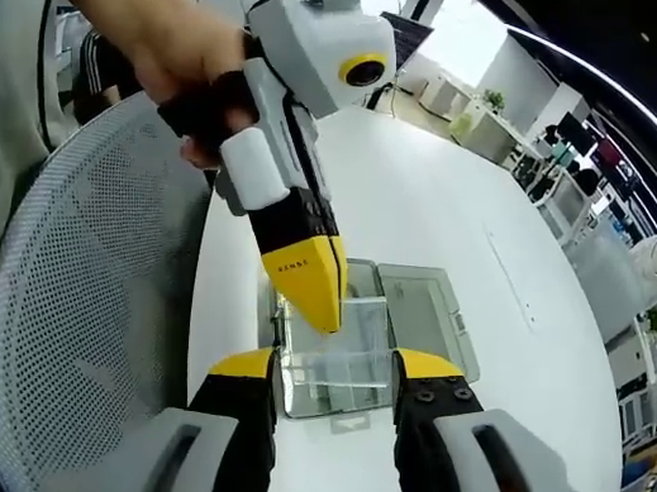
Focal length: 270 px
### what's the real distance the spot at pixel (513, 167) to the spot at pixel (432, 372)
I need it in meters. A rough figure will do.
around 4.58m

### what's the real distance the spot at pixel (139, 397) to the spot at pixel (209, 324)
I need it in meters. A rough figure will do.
around 0.11m

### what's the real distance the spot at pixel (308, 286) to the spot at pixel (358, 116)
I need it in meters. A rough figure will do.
around 0.71m

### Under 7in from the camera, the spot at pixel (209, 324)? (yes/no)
no

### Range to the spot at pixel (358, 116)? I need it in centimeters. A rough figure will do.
around 70cm

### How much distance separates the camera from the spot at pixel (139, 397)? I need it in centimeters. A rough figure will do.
around 17cm

